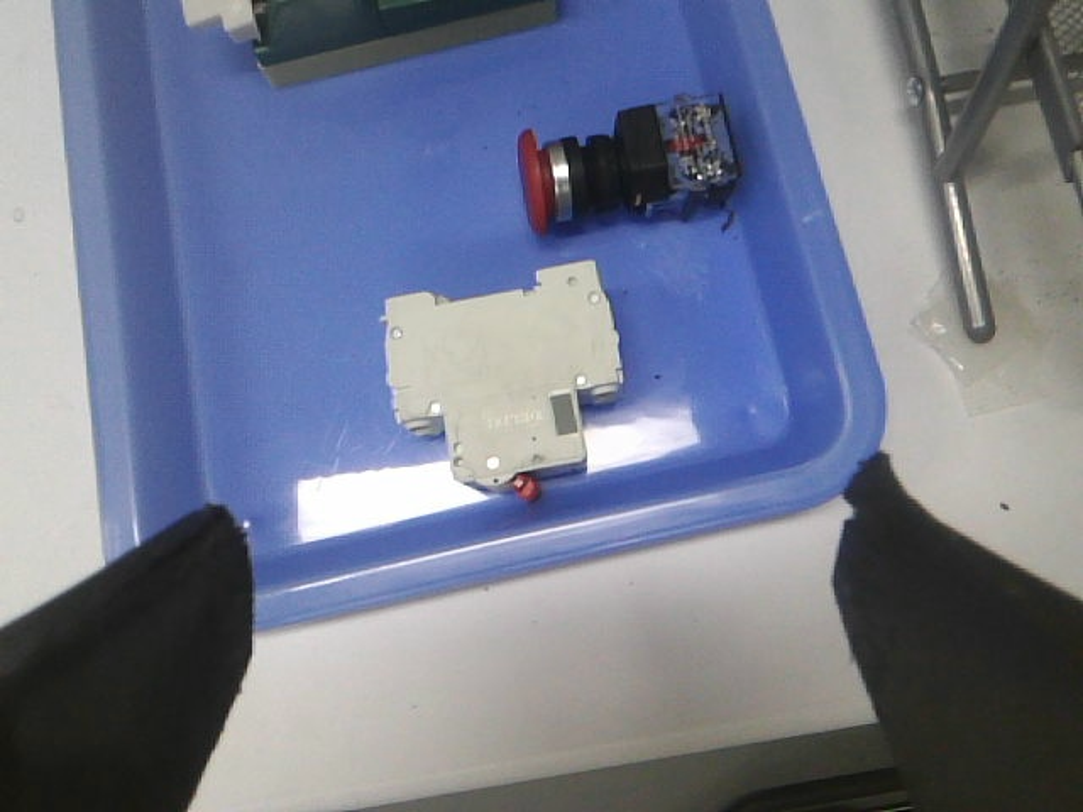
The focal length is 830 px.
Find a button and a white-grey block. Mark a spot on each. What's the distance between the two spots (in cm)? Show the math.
Button: at (626, 161), depth ~ 29.1 cm
White-grey block: at (500, 381), depth ~ 27.0 cm
Gap in the image plane ~ 8.8 cm
Depth gap = 29.1 - 27.0 = 2.1 cm
Total distance = sqrt(gap in the image plane**2 + depth gap**2) = sqrt(8.8**2 + 2.1**2) = 9.0 cm
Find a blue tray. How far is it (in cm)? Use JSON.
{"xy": [205, 254], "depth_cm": 32.4}
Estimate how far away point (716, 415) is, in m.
0.299
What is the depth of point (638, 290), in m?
0.312
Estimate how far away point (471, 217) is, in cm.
32.2
